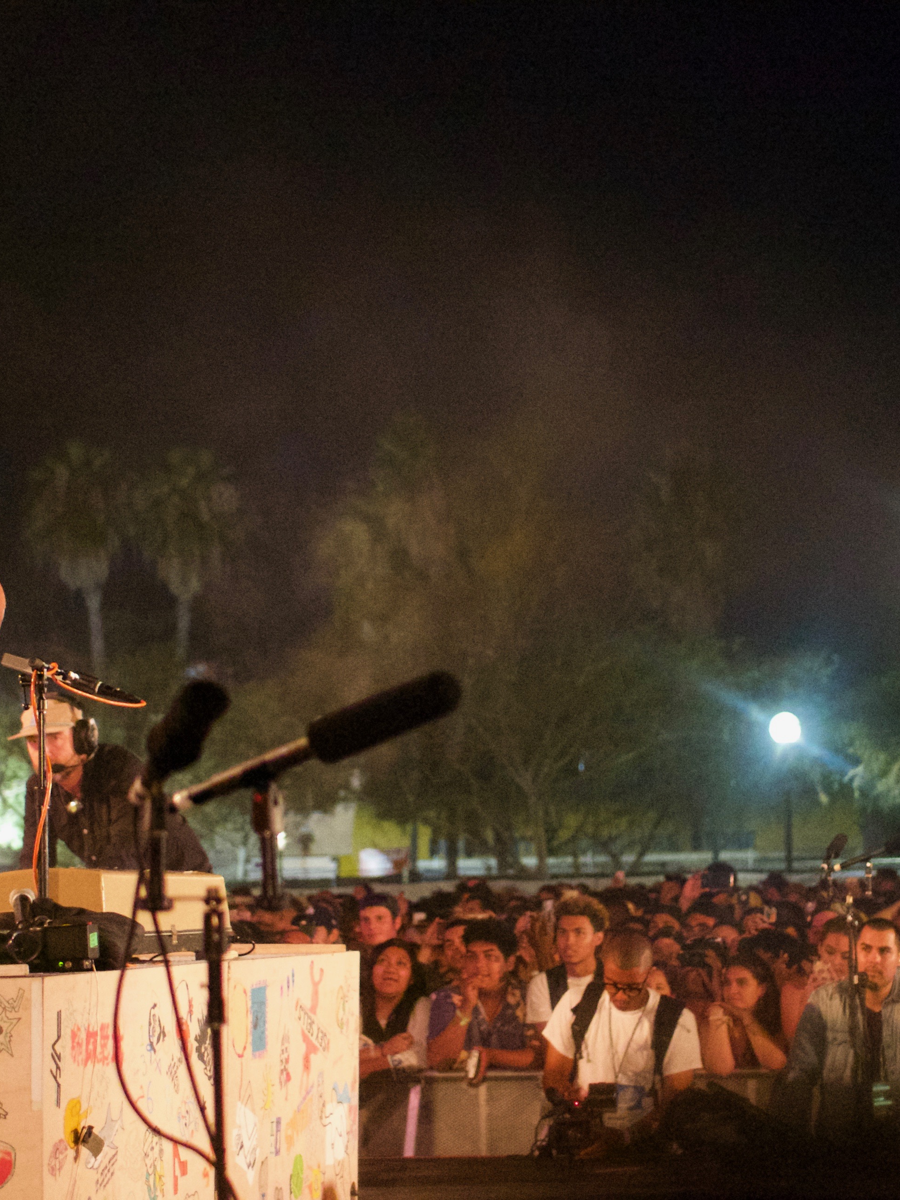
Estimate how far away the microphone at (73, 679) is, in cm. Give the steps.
Edge pixels: (1, 663), (145, 702)
Real size across the line of sight ≈ 36.2 cm
Size in the image = √((145 - 1)² + (702 - 663)²) = 149 px
Focal length ≈ 1560 px
Depth = focal length · real size / size in the image = 1560 · 36.2 / 149 = 379.0 cm
